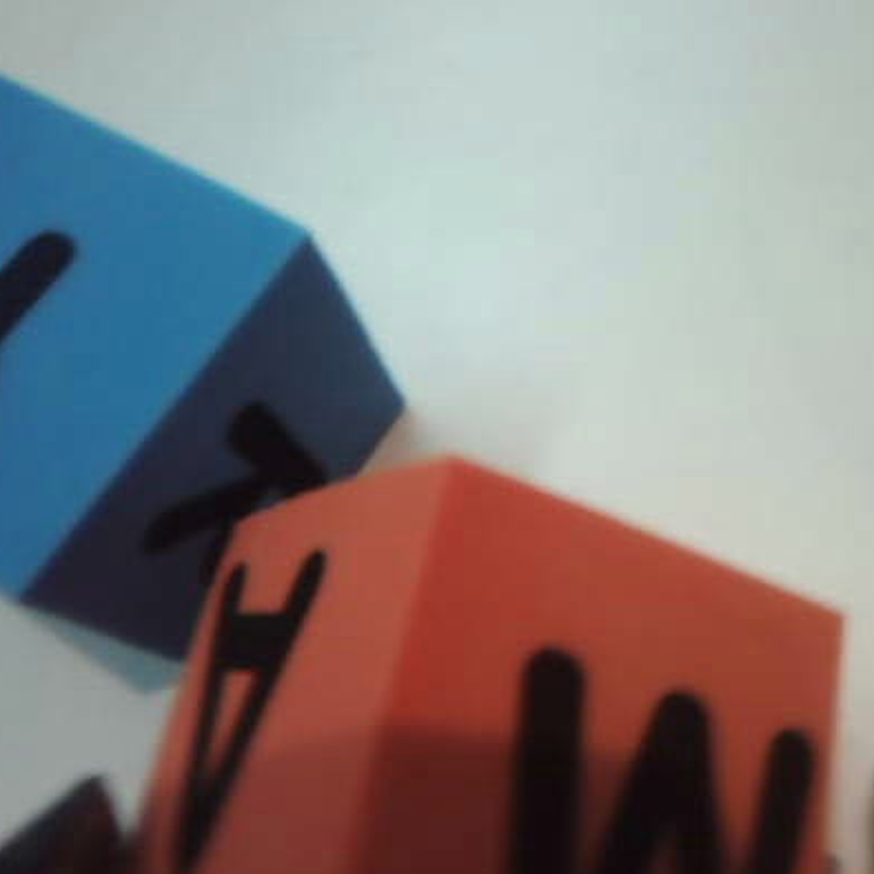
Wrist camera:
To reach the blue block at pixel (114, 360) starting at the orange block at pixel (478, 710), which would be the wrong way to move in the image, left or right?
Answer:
right
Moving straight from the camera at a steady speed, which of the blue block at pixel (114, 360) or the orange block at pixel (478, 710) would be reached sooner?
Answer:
the orange block
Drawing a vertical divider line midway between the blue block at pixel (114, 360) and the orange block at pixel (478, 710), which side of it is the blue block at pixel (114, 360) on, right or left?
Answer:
left
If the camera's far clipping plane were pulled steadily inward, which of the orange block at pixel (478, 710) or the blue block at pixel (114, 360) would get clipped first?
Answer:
the blue block
